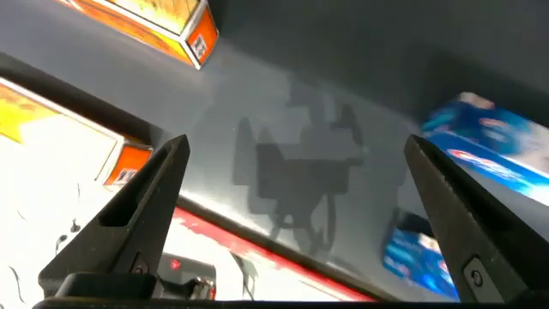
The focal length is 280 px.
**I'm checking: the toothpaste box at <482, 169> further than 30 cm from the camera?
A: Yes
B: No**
B

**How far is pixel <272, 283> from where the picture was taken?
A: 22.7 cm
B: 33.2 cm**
A

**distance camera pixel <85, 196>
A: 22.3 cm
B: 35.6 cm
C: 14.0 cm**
A

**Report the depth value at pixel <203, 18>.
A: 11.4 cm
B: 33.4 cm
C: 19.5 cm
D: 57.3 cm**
C

